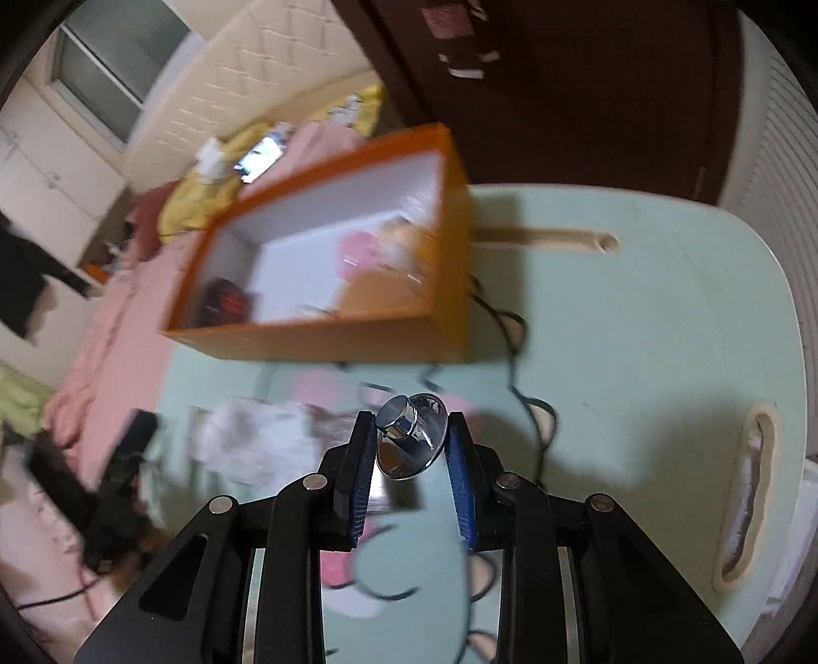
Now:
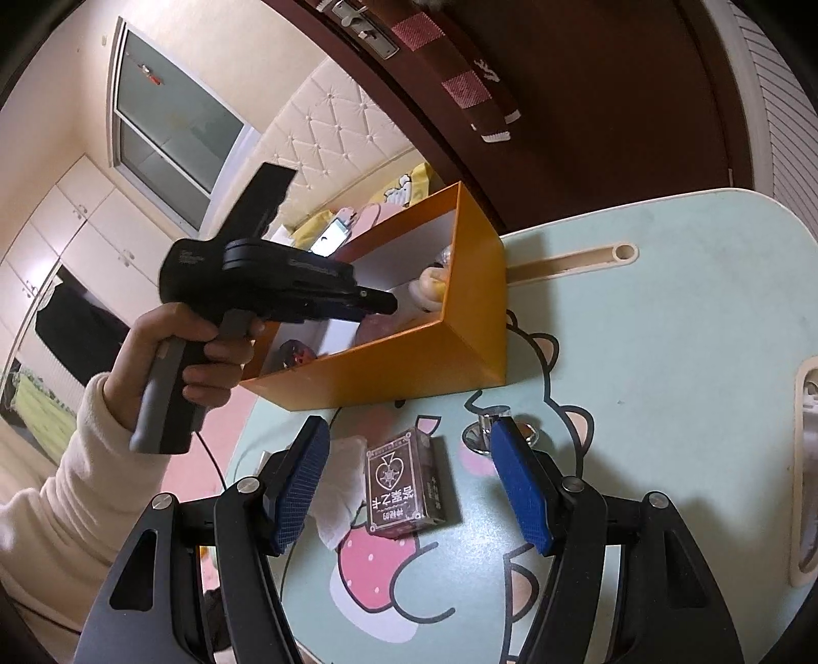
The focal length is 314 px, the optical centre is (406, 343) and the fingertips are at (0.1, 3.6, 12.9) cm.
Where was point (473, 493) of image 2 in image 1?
[432, 479]
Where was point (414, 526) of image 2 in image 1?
[372, 507]
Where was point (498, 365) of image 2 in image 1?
[460, 341]
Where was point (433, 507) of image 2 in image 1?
[391, 491]
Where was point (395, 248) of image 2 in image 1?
[350, 185]
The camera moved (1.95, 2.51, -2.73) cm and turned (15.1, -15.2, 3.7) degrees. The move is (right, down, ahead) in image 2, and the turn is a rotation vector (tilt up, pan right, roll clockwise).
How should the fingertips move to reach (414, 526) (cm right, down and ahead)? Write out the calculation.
Match in image 1: (372, 507)
Lens distortion: significant, but it mostly cancels in the depth
With the camera's turn undone = (372, 507) rotated by (-15.1, 15.2, -3.7) degrees = (474, 635)
Parallax in y = 635 - 526 = 109 px
Pixels from centre = 635 - 343 = 292 px
Depth = (focal length * move down - pixels from centre * move ahead) / parallax = (314 * 2.51 - 292 * (-2.73)) / 109 = (788.14 - (-797.16)) / 109 = 1585.3 / 109 = 14.5 cm
Right of the camera: about 0.4 cm
Down from the camera: about 9.6 cm
Offset = (right, down, depth) - fingertips = (0.4, 9.6, 14.5) - (0.1, 3.6, 12.9) = (0.3, 6.0, 1.6) cm
Between the fingers? no
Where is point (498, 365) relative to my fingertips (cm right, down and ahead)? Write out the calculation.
Match in image 1: (460, 341)
Lens distortion: small
With the camera's turn undone = (460, 341) rotated by (-15.1, 15.2, -3.7) degrees = (559, 423)
Parallax in x = 559 - 498 = 61 px
Pixels from centre = 559 - 406 = 153 px
Depth = (focal length * move right - pixels from centre * move ahead) / parallax = (314 * 1.95 - 153 * (-2.73)) / 61 = (612.3 - (-417.69)) / 61 = 1029.99 / 61 = 16.9 cm
Right of the camera = (x - centre x) * depth / focal length = (498 - 406) * 16.9 / 314 = 5.0 cm
Down from the camera = (y - centre y) * depth / focal length = (365 - 343) * 16.9 / 314 = 1.2 cm
Offset = (right, down, depth) - fingertips = (5.0, 1.2, 16.9) - (0.1, 3.6, 12.9) = (4.9, -2.4, 4.0) cm
Between the fingers? no
